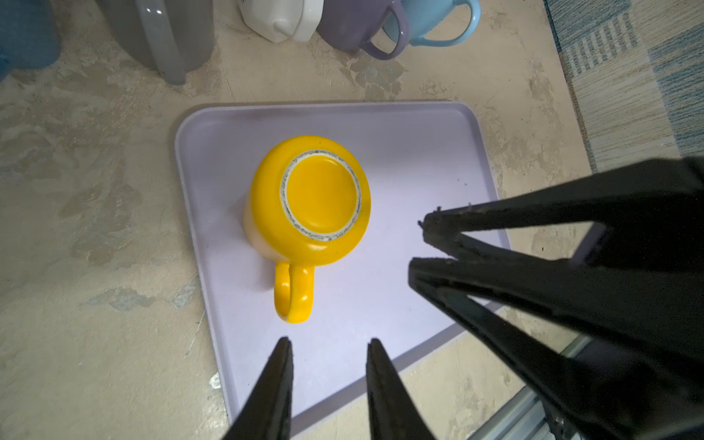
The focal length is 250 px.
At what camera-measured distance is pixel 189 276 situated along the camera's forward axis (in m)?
0.20

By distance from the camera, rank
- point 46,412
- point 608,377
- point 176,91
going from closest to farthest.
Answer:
1. point 608,377
2. point 46,412
3. point 176,91

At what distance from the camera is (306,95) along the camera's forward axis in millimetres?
267

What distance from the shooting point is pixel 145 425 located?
0.18 m

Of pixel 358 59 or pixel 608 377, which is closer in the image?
pixel 608 377

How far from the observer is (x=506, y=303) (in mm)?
77

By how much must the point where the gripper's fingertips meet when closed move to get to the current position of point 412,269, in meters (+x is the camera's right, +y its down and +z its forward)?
(0.031, -0.030, 0.004)

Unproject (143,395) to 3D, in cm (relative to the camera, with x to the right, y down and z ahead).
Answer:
(-14.1, 12.5, 18.0)

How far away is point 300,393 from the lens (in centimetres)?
22.0

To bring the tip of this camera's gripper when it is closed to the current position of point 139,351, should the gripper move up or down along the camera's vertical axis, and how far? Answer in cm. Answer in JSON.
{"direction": "down", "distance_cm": 4.5}

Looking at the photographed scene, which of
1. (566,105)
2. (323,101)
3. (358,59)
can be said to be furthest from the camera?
(566,105)

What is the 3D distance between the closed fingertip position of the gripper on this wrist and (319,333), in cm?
15.2

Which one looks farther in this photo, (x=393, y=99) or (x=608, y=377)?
(x=393, y=99)

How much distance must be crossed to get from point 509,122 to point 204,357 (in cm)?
52.0

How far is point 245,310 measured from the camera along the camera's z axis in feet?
0.69

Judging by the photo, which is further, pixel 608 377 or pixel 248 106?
pixel 248 106

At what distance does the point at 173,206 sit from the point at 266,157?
11.3 cm

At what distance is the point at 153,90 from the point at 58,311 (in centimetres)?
16.9

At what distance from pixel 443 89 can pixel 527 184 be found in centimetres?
21.4

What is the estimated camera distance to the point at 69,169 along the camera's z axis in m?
0.18

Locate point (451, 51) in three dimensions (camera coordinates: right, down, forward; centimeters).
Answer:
(17.5, -23.3, 37.9)

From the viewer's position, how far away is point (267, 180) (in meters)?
0.14

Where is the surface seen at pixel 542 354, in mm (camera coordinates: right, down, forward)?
(74, 48, 89)

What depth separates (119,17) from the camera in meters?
0.17

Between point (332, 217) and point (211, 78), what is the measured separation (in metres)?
0.18

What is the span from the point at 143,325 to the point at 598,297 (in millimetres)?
252

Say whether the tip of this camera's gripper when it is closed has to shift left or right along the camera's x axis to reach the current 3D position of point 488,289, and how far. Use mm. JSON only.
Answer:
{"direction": "right", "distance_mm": 50}
